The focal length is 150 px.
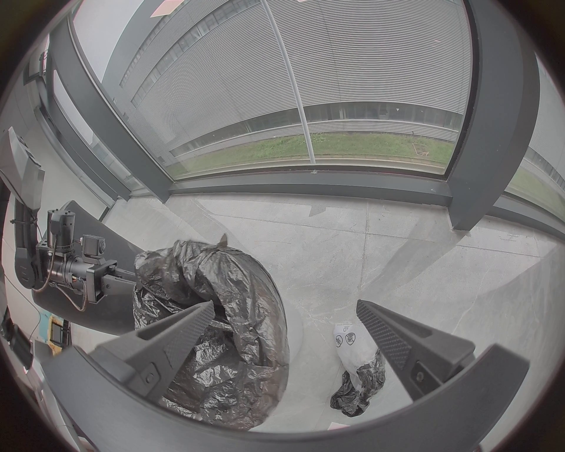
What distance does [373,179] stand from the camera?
396 mm

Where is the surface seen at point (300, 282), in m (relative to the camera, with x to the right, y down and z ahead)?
(0.046, 0.138, 0.360)

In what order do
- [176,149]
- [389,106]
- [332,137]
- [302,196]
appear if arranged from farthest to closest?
[176,149] → [302,196] → [332,137] → [389,106]

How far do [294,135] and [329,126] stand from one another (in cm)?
11.2

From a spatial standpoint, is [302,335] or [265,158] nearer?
[302,335]

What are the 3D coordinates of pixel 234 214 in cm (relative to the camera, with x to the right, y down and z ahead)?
(-18.1, -4.7, 57.1)

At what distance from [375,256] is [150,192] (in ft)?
3.984

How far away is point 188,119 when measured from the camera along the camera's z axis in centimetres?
46.4

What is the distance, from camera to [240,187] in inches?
23.51

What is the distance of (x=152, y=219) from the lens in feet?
2.738

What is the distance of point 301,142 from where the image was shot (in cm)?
44.2

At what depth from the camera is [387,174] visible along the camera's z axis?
15.18 inches

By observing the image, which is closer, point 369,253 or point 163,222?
point 369,253

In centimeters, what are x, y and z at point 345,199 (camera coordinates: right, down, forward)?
(19.8, -8.3, 44.6)

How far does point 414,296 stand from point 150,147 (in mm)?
1300

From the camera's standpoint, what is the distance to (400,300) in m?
0.262

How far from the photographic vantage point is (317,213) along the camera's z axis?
0.453m

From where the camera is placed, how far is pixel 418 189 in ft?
1.081

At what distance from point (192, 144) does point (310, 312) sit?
0.779 m

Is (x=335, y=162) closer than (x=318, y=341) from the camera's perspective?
No

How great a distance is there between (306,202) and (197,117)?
515 mm

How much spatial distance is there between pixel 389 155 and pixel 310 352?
0.549 m

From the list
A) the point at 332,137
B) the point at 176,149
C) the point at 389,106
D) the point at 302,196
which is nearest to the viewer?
the point at 389,106
